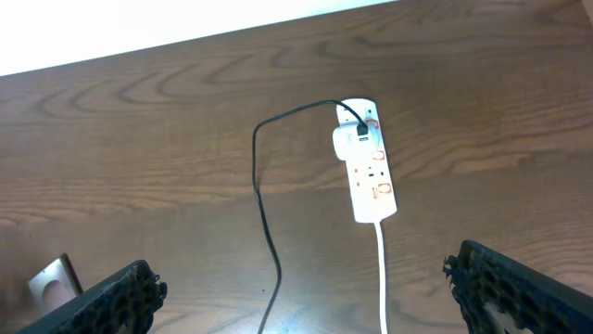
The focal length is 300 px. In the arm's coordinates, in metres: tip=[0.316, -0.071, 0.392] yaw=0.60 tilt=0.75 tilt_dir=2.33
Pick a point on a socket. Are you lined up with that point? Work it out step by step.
Socket: at (372, 176)
Going straight down, the gripper lands at: (330, 264)
Error right in the image ~ 0.069 m
Error up in the image ~ 0.132 m
Image right, in the arm's axes = (cos(yaw), sin(yaw)) = (cos(0.60), sin(0.60)) = (0.825, 0.565)
Image up, in the arm's axes = (-sin(yaw), cos(yaw)) = (-0.565, 0.825)
Move = error right * image right + error up * image up = 0.069 * (0.825, 0.565) + 0.132 * (-0.565, 0.825) = (-0.018, 0.148) m
New position = tip + move = (0.316, -0.071) + (-0.018, 0.148) = (0.298, 0.077) m
Distance to move = sqrt((-0.018)**2 + 0.148**2) = 0.149 m
Lined up (within 0.02 m)? 0.149 >= 0.02, so no
